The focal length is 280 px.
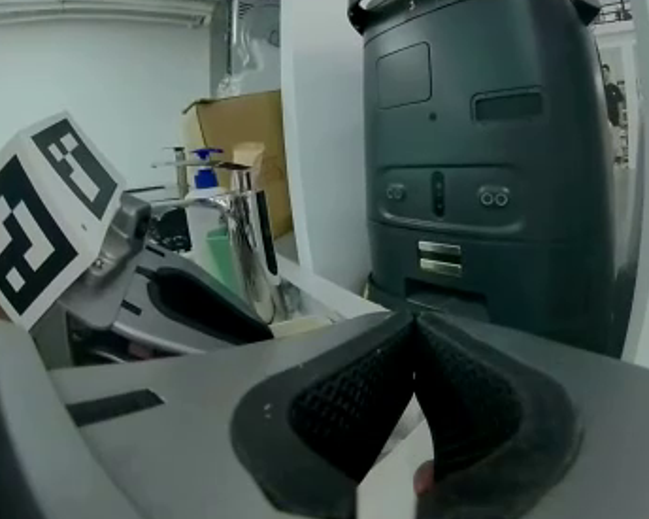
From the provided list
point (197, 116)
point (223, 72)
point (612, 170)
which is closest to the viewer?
point (612, 170)

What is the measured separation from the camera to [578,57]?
0.261 meters

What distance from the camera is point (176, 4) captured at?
225.2 centimetres

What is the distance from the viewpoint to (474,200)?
458mm

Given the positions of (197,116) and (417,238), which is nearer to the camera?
(417,238)

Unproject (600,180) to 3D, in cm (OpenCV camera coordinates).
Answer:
(47.6, -11.1, 33.3)

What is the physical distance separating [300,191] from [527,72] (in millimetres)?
665

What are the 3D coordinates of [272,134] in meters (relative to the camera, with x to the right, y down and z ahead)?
(-0.180, -0.382, 0.872)

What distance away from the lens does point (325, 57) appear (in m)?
0.731

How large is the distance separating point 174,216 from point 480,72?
88.4 cm

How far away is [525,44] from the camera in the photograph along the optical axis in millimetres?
287

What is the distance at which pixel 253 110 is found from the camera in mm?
818

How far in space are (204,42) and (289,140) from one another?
10.705ft

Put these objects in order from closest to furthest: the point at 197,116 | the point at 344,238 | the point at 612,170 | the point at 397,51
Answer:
the point at 612,170 < the point at 397,51 < the point at 197,116 < the point at 344,238

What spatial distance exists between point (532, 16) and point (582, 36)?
4.31 inches

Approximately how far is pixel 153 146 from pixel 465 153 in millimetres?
3485

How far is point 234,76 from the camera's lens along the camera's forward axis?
1420 mm

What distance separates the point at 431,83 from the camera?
44.5cm

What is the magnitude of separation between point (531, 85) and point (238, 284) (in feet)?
1.646

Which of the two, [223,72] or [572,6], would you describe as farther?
[223,72]

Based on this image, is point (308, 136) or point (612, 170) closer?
point (612, 170)

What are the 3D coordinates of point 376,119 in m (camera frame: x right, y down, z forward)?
(0.109, -0.321, 0.602)

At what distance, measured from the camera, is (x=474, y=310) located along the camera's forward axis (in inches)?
21.24
